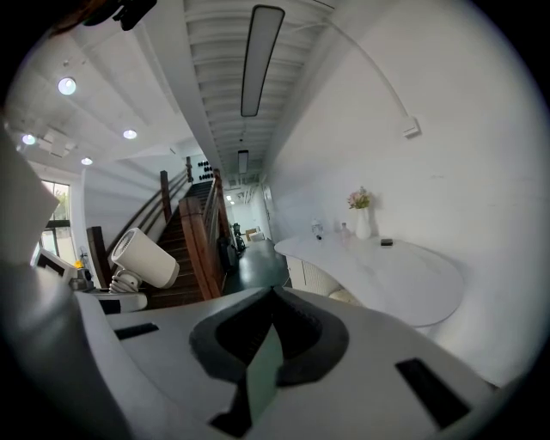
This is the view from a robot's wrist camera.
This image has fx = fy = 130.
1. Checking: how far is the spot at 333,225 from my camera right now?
The estimated depth of the spot at 333,225 from the camera is 119.0 centimetres.
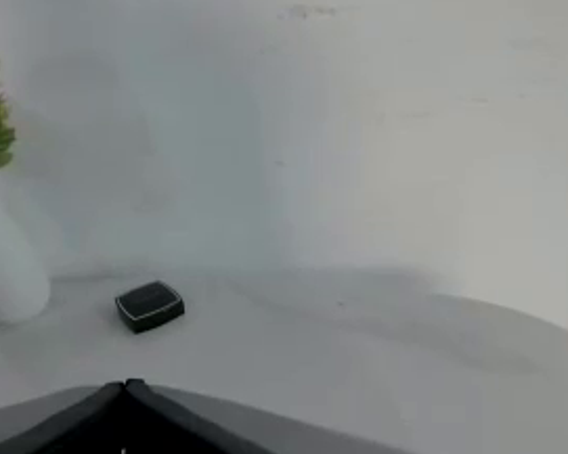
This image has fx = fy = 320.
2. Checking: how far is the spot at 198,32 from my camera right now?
The estimated depth of the spot at 198,32 from the camera is 35.6 centimetres.
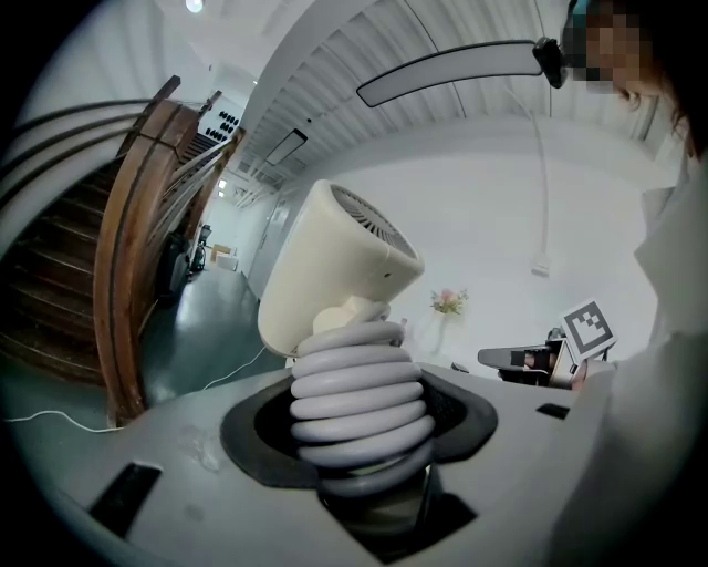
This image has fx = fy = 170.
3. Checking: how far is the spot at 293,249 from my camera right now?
The estimated depth of the spot at 293,249 from the camera is 8.9 centimetres.
